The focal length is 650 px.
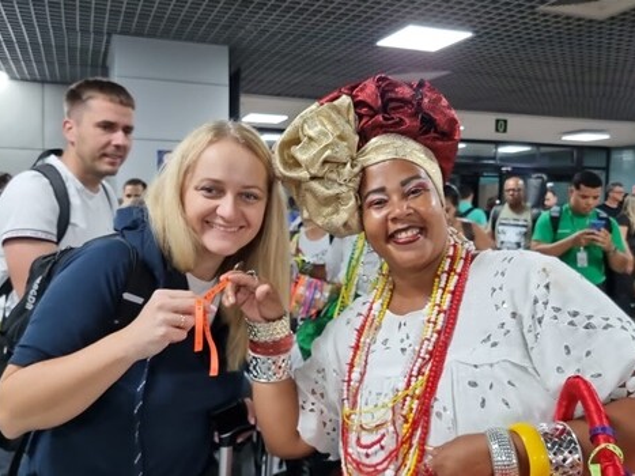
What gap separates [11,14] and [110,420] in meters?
5.00

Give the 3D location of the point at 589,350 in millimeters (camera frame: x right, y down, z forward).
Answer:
(469, 194, 1142)

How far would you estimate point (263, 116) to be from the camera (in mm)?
11231

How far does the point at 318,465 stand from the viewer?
1.98 metres

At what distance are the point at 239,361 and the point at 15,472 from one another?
552 mm

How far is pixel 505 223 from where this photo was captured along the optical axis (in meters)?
5.93

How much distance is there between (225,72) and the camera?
20.8ft

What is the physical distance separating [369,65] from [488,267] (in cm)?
626

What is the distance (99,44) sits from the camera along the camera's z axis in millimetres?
6268

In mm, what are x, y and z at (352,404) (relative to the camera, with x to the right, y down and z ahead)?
(72, 340, 1341)

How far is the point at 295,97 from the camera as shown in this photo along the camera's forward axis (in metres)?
9.78

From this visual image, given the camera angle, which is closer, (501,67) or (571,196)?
(571,196)

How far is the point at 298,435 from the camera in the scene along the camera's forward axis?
57.7 inches

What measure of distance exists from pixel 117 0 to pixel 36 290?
13.2 ft

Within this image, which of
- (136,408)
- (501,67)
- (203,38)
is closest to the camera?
(136,408)

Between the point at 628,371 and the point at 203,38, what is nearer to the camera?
the point at 628,371

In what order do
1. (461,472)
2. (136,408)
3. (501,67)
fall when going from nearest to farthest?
(461,472)
(136,408)
(501,67)

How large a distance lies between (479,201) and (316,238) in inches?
429

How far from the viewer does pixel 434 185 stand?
4.36ft

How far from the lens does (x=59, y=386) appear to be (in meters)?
1.19

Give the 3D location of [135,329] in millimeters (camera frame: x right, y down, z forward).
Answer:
(-336, 169, 1200)

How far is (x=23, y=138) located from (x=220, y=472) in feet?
25.0

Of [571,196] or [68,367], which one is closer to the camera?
[68,367]
